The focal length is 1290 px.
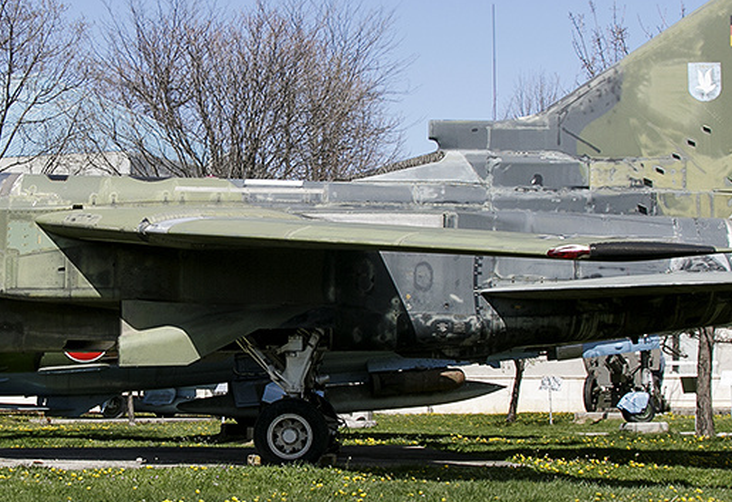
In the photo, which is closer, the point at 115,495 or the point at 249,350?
the point at 115,495

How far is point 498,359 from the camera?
16.3 m

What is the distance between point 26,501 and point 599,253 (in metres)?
5.61

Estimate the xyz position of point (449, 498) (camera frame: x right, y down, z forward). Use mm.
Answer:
(759, 2279, 12013)

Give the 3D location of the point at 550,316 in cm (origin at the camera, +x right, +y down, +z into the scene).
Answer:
(214, 77, 1552)

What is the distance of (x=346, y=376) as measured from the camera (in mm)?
19151

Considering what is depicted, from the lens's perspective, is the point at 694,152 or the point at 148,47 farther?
the point at 148,47

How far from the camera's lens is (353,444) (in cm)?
2055

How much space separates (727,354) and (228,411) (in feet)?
82.2

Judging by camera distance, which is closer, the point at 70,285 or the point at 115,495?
the point at 115,495

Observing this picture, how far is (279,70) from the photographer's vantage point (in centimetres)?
3257

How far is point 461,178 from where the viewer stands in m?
15.7

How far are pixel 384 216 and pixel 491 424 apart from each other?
1588cm

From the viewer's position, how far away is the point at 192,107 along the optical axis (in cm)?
3255

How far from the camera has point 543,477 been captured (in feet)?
47.6

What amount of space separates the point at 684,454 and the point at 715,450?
1.26 m

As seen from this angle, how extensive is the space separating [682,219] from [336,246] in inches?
203

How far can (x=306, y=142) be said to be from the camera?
32923 mm

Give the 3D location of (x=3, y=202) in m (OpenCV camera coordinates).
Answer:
(-4.06, -0.55, 14.11)

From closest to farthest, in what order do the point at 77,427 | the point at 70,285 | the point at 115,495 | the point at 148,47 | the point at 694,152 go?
the point at 115,495 < the point at 70,285 < the point at 694,152 < the point at 77,427 < the point at 148,47

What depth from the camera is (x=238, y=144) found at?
106ft

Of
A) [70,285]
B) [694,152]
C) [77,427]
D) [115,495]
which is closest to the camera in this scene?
[115,495]

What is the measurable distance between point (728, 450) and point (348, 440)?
5947 mm
